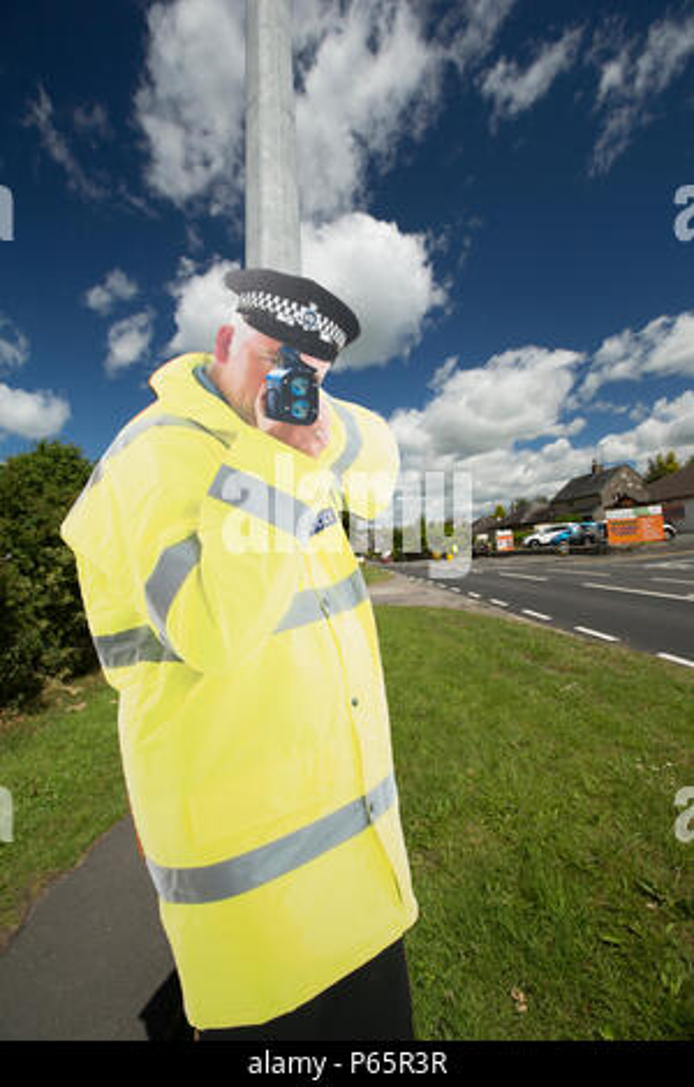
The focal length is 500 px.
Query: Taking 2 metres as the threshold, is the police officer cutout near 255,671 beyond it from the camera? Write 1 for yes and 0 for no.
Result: 0
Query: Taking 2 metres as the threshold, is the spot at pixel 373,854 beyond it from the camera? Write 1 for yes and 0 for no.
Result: 0
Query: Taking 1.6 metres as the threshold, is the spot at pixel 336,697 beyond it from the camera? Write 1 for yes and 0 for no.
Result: 0
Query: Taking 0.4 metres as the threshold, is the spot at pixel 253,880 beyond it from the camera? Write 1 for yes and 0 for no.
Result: 1
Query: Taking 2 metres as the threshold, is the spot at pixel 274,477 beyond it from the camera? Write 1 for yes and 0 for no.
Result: 0
